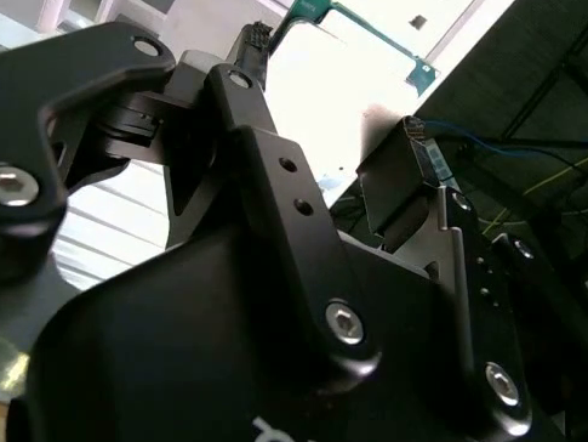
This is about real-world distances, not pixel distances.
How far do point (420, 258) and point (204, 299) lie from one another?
2.51 inches

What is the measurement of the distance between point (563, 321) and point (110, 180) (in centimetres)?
34.7

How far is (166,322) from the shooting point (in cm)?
6.5

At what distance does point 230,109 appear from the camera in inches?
3.90

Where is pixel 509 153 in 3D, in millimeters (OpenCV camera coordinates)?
(585, -183, 1301)

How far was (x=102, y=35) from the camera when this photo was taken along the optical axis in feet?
0.327

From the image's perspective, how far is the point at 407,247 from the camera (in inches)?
5.09

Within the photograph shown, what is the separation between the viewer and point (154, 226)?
1.368 ft

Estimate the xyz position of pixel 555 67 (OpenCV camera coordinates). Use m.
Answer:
(0.644, -0.377, 1.169)

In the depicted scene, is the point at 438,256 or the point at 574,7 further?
the point at 574,7

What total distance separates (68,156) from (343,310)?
0.196ft

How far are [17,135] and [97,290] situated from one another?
0.087 feet

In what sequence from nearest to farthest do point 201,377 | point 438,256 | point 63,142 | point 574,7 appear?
point 201,377 < point 63,142 < point 438,256 < point 574,7

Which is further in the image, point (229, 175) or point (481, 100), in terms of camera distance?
point (481, 100)

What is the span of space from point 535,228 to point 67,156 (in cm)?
162.3

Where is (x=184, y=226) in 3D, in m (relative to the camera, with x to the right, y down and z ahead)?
(-0.024, 0.001, 0.108)

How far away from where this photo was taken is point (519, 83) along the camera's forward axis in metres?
1.202

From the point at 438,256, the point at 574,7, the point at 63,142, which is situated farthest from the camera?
the point at 574,7

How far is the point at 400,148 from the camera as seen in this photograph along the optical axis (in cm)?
15.2

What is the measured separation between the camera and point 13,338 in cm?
6.0

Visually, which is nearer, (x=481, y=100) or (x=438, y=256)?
(x=438, y=256)

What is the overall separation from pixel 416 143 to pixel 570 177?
1.484 meters

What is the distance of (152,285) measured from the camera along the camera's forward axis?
0.069m
